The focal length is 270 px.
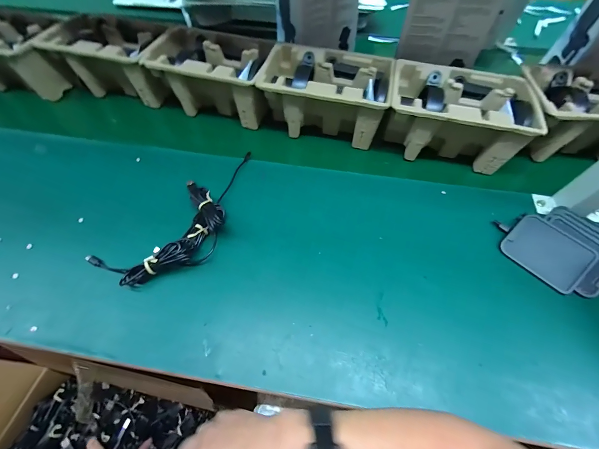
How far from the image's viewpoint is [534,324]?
35.1 cm

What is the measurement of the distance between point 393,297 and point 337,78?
398 millimetres

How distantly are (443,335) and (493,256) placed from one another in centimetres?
14.5

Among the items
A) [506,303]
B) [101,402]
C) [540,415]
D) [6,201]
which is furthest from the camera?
[101,402]

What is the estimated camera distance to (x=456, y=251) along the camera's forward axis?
403 millimetres

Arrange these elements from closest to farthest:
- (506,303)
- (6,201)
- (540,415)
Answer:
(540,415)
(506,303)
(6,201)

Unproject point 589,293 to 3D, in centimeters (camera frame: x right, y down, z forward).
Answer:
(38.7, 9.3, 36.2)

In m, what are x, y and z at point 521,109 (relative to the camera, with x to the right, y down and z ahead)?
(0.354, -0.184, 0.430)

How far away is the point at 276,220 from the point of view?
42.3 cm

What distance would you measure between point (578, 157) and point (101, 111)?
100.1 cm

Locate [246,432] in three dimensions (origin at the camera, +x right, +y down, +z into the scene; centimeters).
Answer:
(-5.1, 20.4, 26.5)

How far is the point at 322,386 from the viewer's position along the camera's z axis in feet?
1.008

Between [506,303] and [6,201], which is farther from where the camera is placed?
[6,201]

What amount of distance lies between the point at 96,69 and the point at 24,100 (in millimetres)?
250

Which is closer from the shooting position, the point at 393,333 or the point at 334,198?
the point at 393,333

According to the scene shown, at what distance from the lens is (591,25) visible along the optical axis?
523 millimetres

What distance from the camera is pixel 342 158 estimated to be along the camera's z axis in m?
0.539

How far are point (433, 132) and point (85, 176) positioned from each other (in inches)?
26.31

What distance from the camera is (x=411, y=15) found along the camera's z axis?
482 millimetres

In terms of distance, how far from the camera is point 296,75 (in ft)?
1.530

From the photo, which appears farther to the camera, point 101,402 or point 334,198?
point 101,402

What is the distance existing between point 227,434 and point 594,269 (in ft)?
1.665

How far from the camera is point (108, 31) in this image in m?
0.564
